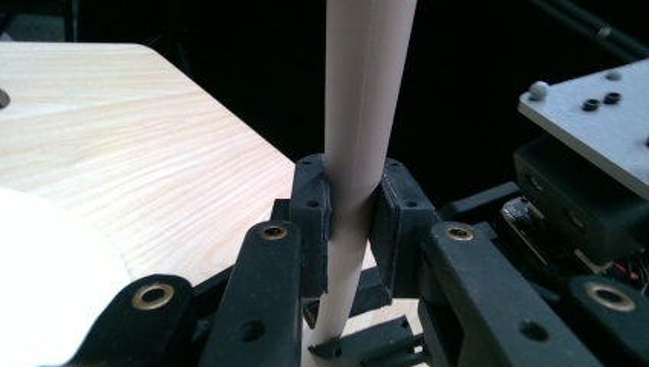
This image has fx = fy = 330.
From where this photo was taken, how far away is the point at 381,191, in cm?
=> Roughly 9.3 centimeters from the viewpoint.
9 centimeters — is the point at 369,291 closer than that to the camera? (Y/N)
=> N.
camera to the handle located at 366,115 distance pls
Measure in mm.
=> It's about 78 millimeters away.
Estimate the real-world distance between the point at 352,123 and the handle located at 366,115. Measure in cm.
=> About 0.4 centimeters apart.
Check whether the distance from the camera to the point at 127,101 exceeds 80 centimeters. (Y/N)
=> N.
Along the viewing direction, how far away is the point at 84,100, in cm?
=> Estimated at 36.3 centimeters.
